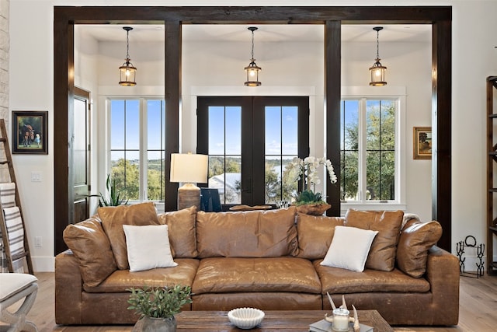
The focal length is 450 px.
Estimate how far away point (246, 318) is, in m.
2.416
